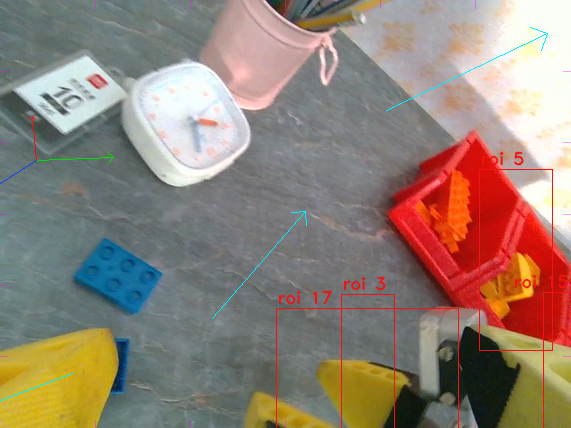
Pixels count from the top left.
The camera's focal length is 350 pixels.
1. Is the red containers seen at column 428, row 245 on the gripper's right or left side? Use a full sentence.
Measured against the claw, the red containers seen at column 428, row 245 lies right.
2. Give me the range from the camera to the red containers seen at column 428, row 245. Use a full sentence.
Measured from the camera, the red containers seen at column 428, row 245 is 397 millimetres away.
